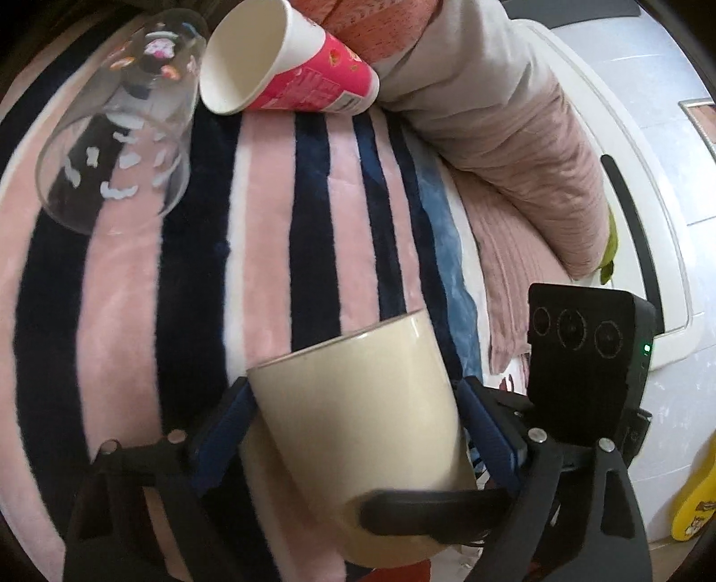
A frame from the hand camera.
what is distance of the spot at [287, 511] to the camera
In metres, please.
Roughly 0.103 metres.
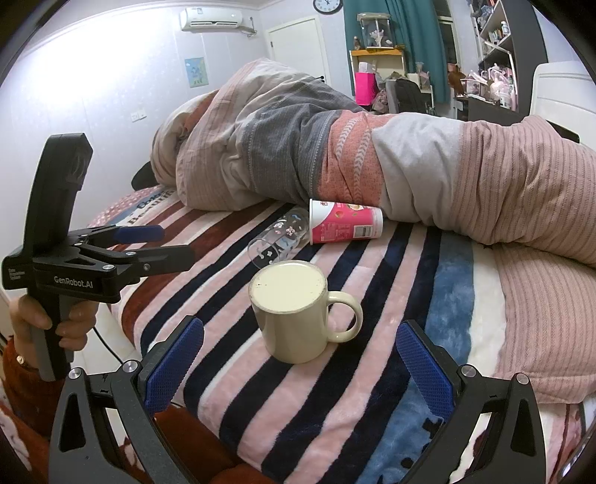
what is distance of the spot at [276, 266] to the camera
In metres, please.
Roughly 0.253 metres.
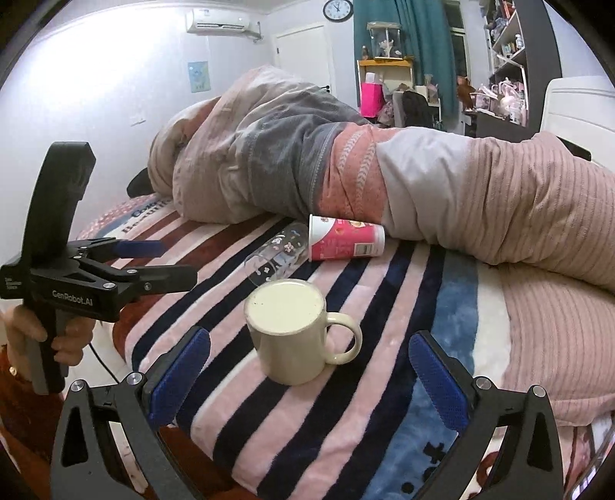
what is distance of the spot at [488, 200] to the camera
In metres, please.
Roughly 0.251 metres.
